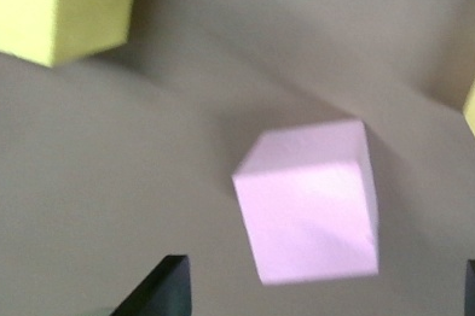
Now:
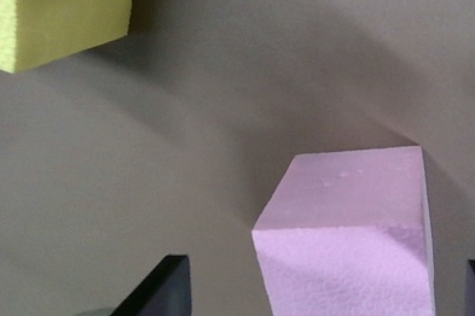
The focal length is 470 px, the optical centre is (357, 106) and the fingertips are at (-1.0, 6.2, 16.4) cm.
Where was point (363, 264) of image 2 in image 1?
[319, 201]
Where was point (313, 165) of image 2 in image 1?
[278, 137]
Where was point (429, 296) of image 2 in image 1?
[369, 222]
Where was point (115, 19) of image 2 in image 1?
[119, 28]
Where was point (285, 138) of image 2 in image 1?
[254, 118]
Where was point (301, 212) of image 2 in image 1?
[271, 165]
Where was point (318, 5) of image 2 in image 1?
[278, 13]
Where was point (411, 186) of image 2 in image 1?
[355, 146]
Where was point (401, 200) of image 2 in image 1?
[348, 153]
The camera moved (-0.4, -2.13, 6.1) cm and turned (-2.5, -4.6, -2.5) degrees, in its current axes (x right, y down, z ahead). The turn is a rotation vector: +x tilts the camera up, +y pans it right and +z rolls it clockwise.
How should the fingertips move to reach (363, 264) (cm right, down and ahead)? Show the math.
Match in image 1: (319, 201)
Lens distortion: small
With the camera's turn undone = (319, 201) rotated by (2.5, 4.6, 2.5) degrees = (353, 179)
Disparity in y = 179 − 264 = -85 px
Pixels from centre = 179 − 106 = 73 px
Depth = (focal length × move down − pixels from centre × move ahead) / disparity = (470 × (-2.13) − 73 × 6.1) / (-85) = (-1001.1 − 445.3) / (-85) = -1446.4 / (-85) = 17.0 cm
Right of the camera = (x − centre x) × depth / focal length = (363 − 357) × 17.0 / 470 = 0.2 cm
Down from the camera = (y − centre y) × depth / focal length = (264 − 106) × 17.0 / 470 = 5.7 cm
From the fingertips = (right, down, depth) − fingertips = (0.2, 5.7, 17.0) − (-1.0, 6.2, 16.4) = (1.2, -0.5, 0.6) cm
Is that point where the fingertips would close? maybe
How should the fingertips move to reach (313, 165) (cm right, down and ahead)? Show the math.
Match in image 1: (278, 137)
Lens distortion: small
With the camera's turn undone = (278, 137) rotated by (2.5, 4.6, 2.5) degrees = (316, 114)
Disparity in y = 114 − 165 = -51 px
Pixels from centre = 114 − 106 = 8 px
Depth = (focal length × move down − pixels from centre × move ahead) / disparity = (470 × (-2.13) − 8 × 6.1) / (-51) = (-1001.1 − 48.8) / (-51) = -1049.9 / (-51) = 20.6 cm
Right of the camera = (x − centre x) × depth / focal length = (313 − 357) × 20.6 / 470 = -1.9 cm
Down from the camera = (y − centre y) × depth / focal length = (165 − 106) × 20.6 / 470 = 2.6 cm
From the fingertips = (right, down, depth) − fingertips = (-1.9, 2.6, 20.6) − (-1.0, 6.2, 16.4) = (-0.9, -3.6, 4.2) cm
Is that point where the fingertips would close? no
